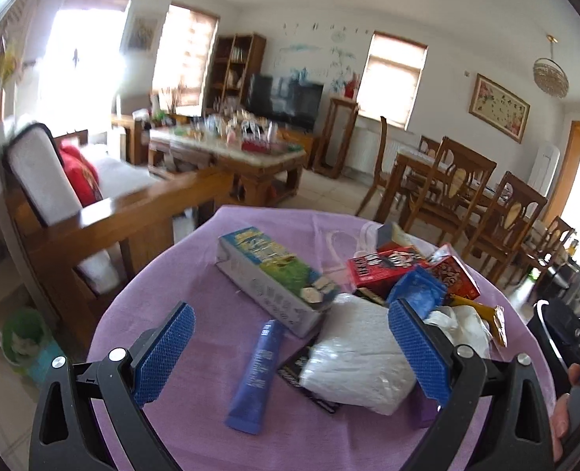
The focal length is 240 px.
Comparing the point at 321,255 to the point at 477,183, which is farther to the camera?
the point at 477,183

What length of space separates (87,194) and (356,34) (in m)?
4.221

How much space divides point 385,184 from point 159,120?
2907 mm

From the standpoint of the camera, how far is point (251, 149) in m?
1.941

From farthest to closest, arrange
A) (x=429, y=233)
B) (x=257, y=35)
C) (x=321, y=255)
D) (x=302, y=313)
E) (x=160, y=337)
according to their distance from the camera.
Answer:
(x=257, y=35)
(x=429, y=233)
(x=321, y=255)
(x=302, y=313)
(x=160, y=337)

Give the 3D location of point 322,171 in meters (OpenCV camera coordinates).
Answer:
(0.477, -0.939, 3.485)

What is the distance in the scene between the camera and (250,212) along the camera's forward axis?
1.329ft

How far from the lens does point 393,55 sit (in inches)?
111.04

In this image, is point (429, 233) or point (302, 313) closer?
point (302, 313)

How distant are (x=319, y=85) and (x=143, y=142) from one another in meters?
2.618

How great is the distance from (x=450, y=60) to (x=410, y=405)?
14.225 ft

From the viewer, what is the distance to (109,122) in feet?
8.144

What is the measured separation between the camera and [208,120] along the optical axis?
2.456 meters

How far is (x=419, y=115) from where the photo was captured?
3.050 m

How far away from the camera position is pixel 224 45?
3.471 meters

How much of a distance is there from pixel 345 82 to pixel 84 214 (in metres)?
3.961

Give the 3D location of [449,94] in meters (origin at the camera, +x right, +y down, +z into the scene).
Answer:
(2.432, -2.166, 2.679)

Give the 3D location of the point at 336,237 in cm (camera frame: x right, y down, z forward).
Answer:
(7.6, 0.3, 39.9)

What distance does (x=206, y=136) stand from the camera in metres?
2.154

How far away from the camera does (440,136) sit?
302.0cm

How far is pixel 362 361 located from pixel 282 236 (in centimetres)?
23.4

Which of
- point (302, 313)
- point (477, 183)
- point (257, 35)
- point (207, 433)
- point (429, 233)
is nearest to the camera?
point (207, 433)

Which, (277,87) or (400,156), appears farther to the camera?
(277,87)
